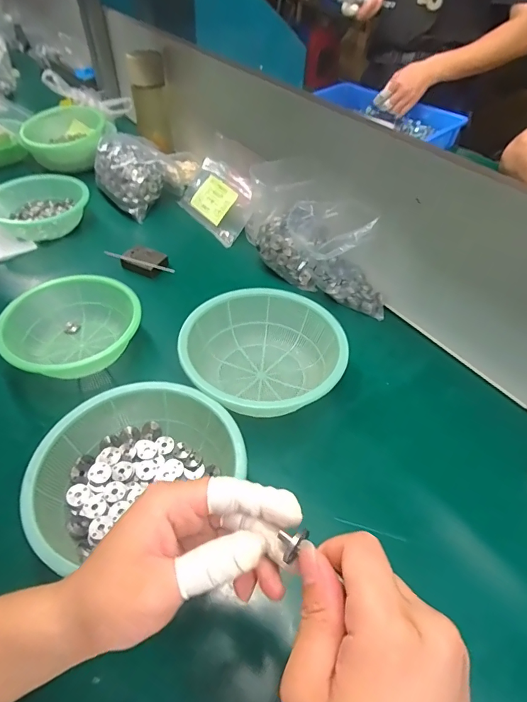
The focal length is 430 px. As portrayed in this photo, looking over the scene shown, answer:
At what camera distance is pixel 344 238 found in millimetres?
516

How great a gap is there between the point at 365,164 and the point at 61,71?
48.63 inches

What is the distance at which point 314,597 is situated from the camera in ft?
0.69

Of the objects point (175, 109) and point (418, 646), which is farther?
point (175, 109)

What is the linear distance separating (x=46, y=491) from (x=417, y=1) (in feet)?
4.15

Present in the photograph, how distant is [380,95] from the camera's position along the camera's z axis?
1016 millimetres

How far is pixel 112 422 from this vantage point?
446 mm

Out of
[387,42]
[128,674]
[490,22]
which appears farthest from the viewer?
[387,42]

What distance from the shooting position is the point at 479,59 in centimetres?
96.3

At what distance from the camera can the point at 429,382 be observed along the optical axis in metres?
0.53

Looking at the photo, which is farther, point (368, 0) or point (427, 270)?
point (368, 0)

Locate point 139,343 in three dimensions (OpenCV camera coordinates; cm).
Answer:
(-17.2, -1.1, 59.2)

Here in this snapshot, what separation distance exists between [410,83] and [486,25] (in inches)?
10.10

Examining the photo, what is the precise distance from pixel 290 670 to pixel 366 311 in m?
0.48

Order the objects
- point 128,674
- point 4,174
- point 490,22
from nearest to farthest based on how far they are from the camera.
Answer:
point 128,674 < point 4,174 < point 490,22

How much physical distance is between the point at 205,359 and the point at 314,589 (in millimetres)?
344

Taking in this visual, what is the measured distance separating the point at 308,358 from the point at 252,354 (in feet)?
0.24

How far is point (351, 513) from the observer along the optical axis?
1.351ft

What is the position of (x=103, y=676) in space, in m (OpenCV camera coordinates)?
(-0.121, 0.246, 0.321)

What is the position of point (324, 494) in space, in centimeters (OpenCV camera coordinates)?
(6.1, 14.5, 42.9)

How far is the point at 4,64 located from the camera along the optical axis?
49.37 inches

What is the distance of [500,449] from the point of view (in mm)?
462

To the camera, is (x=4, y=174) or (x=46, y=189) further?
(x=4, y=174)
